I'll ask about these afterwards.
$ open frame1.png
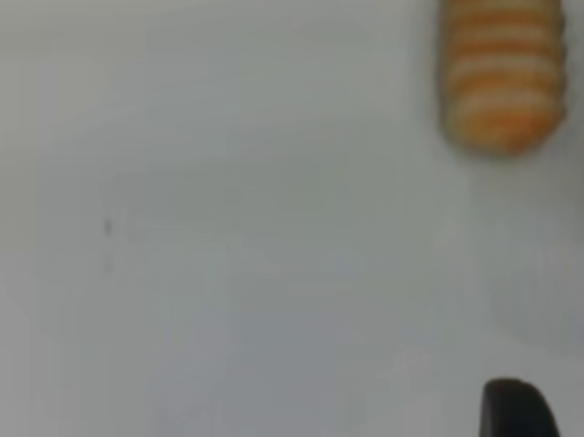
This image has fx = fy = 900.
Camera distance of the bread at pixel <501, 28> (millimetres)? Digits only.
460
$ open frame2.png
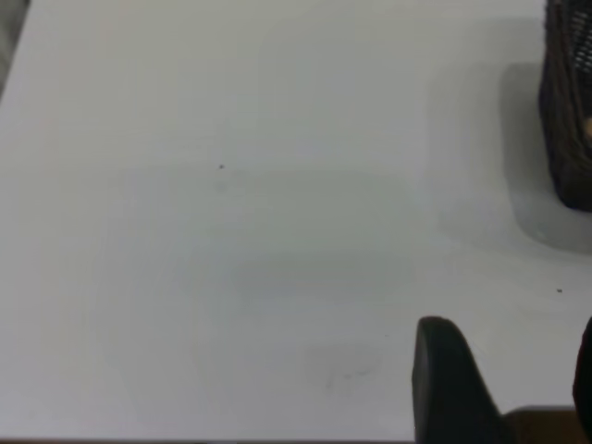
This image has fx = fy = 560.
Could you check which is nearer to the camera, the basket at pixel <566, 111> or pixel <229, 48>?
basket at pixel <566, 111>
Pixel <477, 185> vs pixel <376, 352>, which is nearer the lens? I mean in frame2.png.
pixel <376, 352>
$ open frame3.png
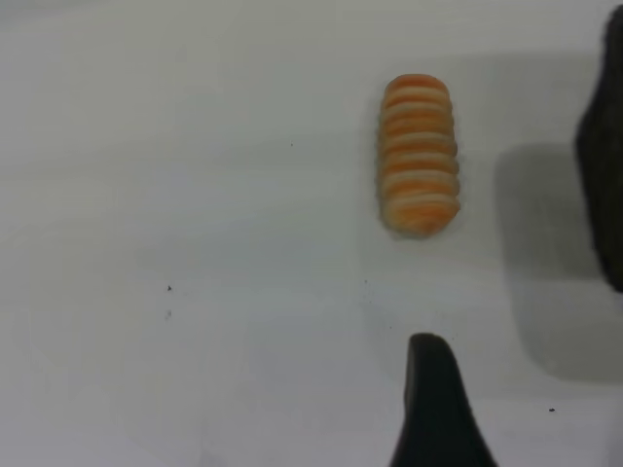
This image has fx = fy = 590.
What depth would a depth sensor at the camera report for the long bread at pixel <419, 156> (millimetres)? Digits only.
479
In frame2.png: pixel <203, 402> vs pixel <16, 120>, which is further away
pixel <16, 120>
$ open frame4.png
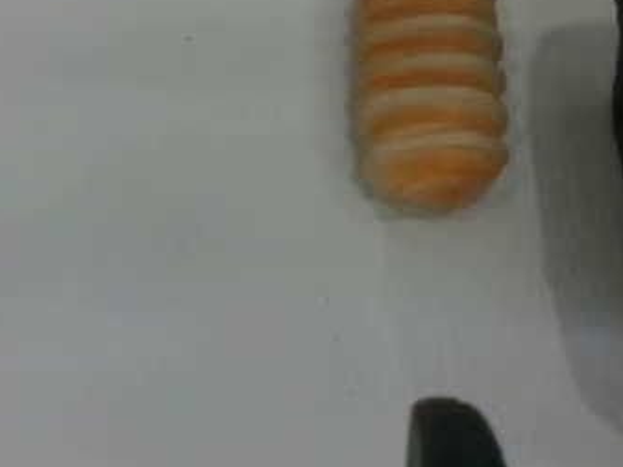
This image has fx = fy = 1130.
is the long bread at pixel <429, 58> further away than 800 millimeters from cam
No.
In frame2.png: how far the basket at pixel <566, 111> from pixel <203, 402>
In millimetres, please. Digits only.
343
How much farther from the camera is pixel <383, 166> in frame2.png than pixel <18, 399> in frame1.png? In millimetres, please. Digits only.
74
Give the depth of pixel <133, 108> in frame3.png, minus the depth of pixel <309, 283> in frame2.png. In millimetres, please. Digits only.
82
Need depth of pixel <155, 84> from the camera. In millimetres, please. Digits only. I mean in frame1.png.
493
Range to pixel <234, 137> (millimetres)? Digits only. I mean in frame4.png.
504
